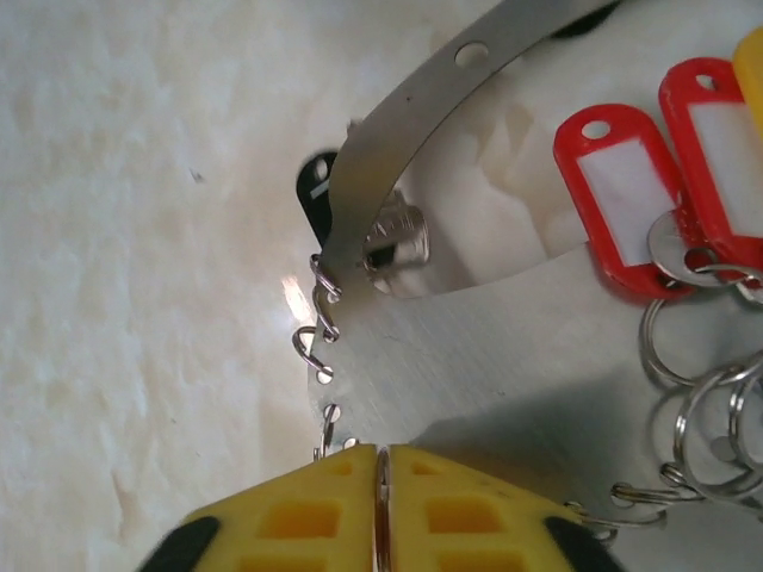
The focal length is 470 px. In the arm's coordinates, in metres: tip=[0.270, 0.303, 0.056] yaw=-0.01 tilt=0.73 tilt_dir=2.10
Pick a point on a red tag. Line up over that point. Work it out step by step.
Red tag: at (621, 173)
Where the gripper would land: (447, 437)
Gap right in the picture ~ 0.047 m
Gap up in the picture ~ 0.060 m
Picture right, in the arm's axes = (cos(yaw), sin(yaw)) = (cos(-0.01), sin(-0.01)) = (1.000, -0.010)
Picture up, in the arm's axes = (-sin(yaw), cos(yaw)) = (0.010, 1.000)
Move = gap right * picture right + gap up * picture up = 0.047 * (1.000, -0.010) + 0.060 * (0.010, 1.000) = (0.048, 0.060) m
Goal = tip + move = (0.270, 0.303) + (0.048, 0.060) = (0.318, 0.363) m
Length of the move = sqrt(0.048**2 + 0.060**2) = 0.077 m
Lined up already (within 0.02 m)? 0.077 >= 0.02, so no
